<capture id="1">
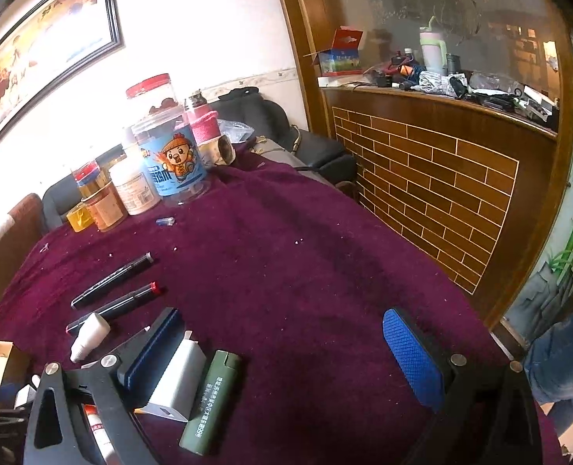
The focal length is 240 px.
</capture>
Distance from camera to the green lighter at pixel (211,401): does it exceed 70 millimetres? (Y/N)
Y
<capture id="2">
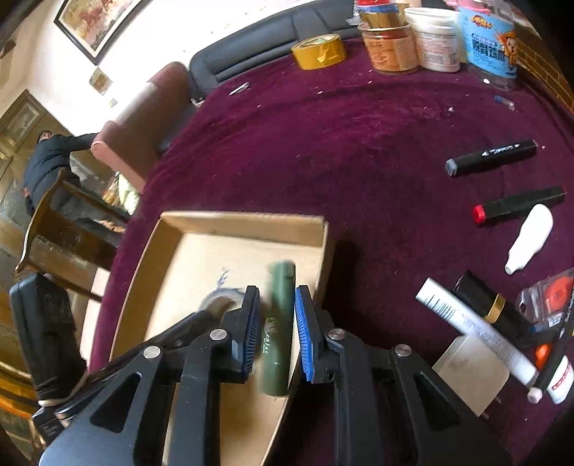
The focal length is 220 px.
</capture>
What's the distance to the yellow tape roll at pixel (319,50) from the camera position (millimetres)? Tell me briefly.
Around 300 millimetres.
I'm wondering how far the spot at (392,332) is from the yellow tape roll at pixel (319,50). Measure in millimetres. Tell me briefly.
447 millimetres
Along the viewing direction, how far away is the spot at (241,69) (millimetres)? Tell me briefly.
1082 millimetres, roughly.
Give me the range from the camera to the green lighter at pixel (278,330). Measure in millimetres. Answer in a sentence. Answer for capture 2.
The green lighter at pixel (278,330) sits about 111 millimetres away.
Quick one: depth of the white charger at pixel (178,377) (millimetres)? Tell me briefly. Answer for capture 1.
Maybe 118 millimetres.
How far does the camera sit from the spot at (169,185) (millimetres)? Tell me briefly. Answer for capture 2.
Approximately 343 millimetres.
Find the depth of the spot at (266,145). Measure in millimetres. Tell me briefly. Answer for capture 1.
Roughly 552 millimetres.
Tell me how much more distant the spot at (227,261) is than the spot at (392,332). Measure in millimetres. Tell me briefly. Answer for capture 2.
Around 85 millimetres, I think.
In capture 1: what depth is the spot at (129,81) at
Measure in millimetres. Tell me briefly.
Maybe 1097 millimetres.
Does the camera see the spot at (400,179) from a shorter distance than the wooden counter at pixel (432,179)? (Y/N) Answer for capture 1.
N
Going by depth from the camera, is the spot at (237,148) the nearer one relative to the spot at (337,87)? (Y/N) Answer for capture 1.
Y
